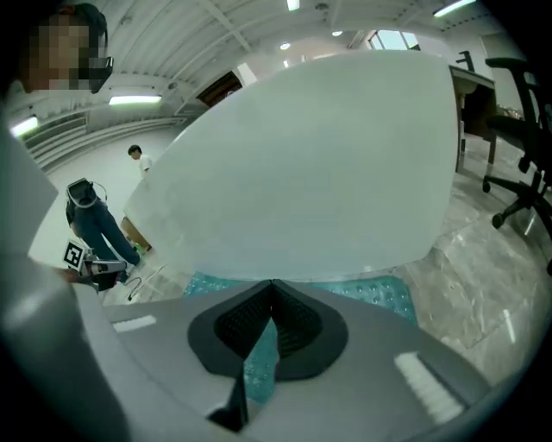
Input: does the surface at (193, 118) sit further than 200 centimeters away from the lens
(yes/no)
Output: yes
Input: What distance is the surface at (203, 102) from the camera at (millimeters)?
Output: roughly 3066 millimeters
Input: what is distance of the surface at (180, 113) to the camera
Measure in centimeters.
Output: roughly 296.6 centimeters
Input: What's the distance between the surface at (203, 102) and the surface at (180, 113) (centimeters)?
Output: roughly 80.0 centimeters
